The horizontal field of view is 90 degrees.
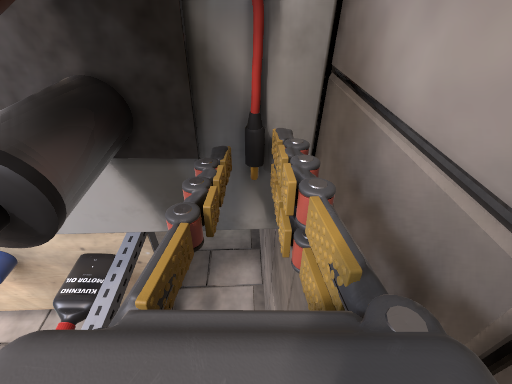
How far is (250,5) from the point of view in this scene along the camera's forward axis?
16.6 centimetres

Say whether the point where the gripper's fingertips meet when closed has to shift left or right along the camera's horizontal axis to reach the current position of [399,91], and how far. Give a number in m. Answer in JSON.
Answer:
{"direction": "right", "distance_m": 0.066}

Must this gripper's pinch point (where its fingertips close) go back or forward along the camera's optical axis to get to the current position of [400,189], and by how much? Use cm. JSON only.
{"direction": "back", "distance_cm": 5.6}

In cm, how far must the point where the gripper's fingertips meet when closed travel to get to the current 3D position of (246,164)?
5.8

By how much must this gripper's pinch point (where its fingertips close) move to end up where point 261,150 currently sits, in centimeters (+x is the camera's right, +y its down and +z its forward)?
(0.8, -2.0, 4.7)

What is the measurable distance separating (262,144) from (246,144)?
0.52 inches

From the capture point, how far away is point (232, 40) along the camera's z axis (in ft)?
0.58

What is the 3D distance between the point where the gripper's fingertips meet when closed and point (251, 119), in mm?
53

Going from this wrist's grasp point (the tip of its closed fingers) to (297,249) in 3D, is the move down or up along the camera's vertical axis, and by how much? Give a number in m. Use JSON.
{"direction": "down", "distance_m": 0.040}

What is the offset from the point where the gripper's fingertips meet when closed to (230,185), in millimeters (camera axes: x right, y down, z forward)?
(-22, 8, 86)

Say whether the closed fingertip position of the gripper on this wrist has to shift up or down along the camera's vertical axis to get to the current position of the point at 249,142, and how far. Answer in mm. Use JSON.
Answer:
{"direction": "up", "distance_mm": 26}

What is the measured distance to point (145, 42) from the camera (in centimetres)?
16.9

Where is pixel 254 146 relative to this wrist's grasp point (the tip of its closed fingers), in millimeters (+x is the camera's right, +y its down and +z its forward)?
(2, -23, 42)

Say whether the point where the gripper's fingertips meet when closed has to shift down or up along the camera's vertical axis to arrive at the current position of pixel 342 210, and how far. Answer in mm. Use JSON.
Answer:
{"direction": "down", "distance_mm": 27}

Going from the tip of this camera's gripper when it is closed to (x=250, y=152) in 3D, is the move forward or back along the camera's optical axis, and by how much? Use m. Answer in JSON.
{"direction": "forward", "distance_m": 0.046}

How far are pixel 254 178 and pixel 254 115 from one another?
60mm

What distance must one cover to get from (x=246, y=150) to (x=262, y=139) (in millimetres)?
17

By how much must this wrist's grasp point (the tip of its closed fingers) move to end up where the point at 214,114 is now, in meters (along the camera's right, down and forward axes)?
(-0.031, -0.049, 0.041)

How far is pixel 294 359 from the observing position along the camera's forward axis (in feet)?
0.14

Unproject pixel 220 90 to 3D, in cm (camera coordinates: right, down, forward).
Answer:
(-2.7, -7.8, 19.8)
